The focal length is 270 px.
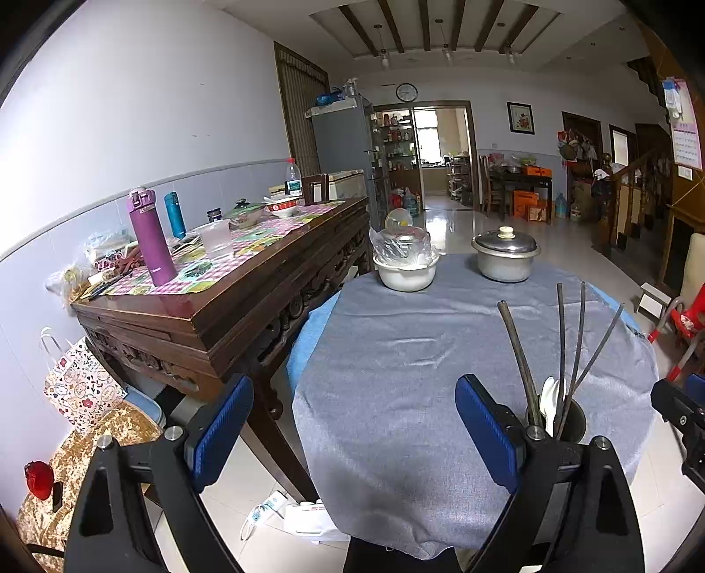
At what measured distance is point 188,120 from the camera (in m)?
1.158

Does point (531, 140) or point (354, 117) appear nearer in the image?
point (354, 117)

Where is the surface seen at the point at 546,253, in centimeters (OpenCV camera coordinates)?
(208.8, -52.8, 232.7)

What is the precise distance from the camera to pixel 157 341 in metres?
0.401

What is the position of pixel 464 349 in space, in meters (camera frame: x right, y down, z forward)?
(0.218, 0.091, 0.488)

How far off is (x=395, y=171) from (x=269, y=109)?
9.720 feet

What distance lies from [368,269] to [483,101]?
4.462 metres

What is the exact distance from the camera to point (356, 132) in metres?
2.655

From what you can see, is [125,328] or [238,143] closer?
[125,328]

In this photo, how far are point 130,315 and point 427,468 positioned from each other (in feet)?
1.874

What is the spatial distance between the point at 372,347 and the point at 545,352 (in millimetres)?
356

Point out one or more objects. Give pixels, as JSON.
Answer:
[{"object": "holder", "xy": [573, 423]}]

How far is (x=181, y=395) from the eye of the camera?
50.15 inches

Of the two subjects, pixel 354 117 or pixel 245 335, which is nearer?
pixel 245 335

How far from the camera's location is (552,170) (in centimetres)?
340.3

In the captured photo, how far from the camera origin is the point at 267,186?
2083mm

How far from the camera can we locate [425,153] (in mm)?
4373

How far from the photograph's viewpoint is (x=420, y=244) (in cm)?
66.5
